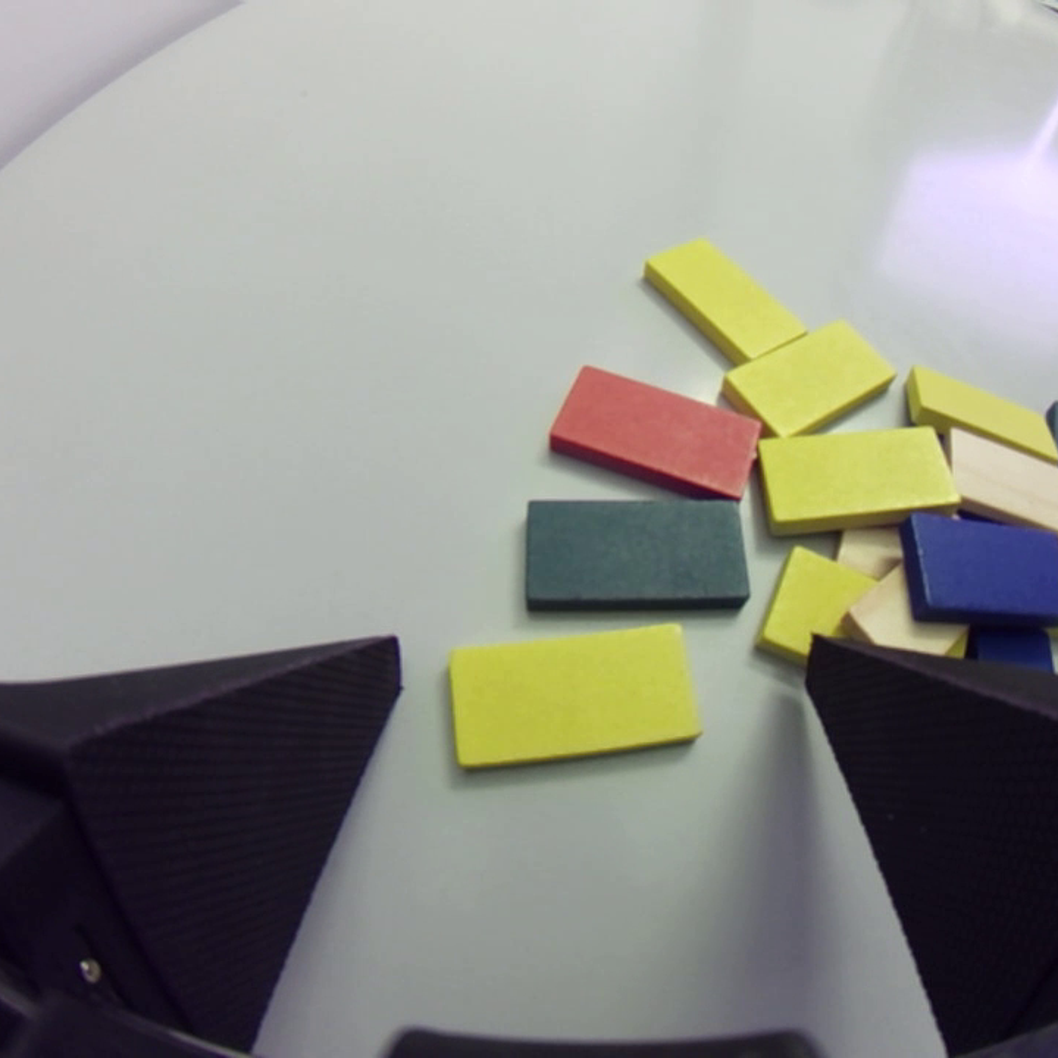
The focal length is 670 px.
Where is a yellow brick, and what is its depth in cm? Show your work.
Pixel: (572, 695)
Edge pixels: (452, 710), (689, 682)
Apparent size = √((689 - 452)² + (710 - 682)²) = 239 px
Real size ≈ 4.1 cm
Depth = focal length · real size / apparent size = 670 · 4.1 / 239 = 11.5 cm
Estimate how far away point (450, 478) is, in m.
0.136
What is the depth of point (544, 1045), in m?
0.081
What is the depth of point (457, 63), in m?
0.241
